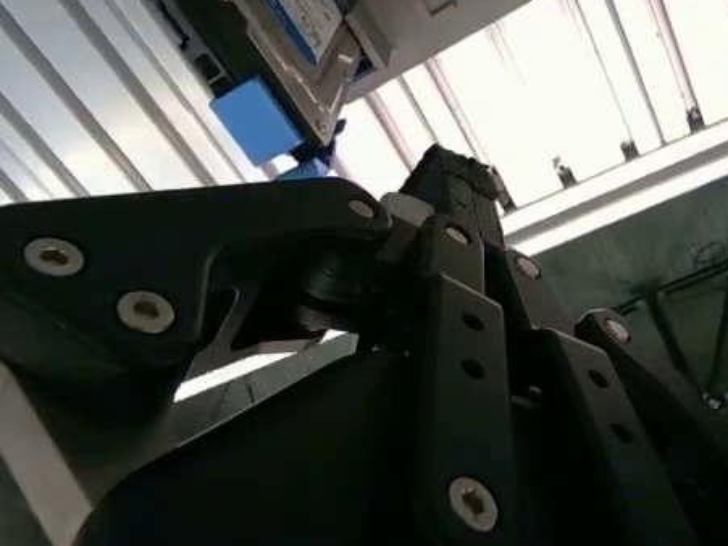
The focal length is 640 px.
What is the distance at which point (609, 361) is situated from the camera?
102 millimetres

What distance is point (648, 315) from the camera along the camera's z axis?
1427 mm

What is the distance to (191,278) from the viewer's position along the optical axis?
3.24 inches

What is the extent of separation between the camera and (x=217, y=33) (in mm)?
199

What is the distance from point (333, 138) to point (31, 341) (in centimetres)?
17.2

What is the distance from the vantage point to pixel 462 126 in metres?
0.371

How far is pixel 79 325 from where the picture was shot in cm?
7.0

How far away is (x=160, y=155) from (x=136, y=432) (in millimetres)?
355

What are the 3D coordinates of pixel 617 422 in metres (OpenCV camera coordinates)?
(0.034, 0.020, 0.085)

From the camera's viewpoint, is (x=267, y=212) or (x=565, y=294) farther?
(x=565, y=294)

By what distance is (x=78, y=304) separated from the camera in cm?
7.2

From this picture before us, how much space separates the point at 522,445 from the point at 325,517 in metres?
0.032

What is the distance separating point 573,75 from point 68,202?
0.322 metres

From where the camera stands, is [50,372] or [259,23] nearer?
[50,372]

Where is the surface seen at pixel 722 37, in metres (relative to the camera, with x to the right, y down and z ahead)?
(0.195, -0.127, 0.325)

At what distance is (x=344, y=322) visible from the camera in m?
0.112

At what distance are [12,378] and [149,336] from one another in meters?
0.016

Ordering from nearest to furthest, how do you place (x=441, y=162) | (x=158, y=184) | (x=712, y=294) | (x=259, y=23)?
(x=441, y=162) < (x=259, y=23) < (x=158, y=184) < (x=712, y=294)

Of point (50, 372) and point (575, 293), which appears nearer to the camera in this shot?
point (50, 372)

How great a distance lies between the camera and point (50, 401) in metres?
0.074

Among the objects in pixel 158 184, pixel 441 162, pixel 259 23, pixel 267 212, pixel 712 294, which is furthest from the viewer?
pixel 712 294

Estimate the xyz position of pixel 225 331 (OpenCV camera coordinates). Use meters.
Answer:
(-0.020, 0.009, 0.098)
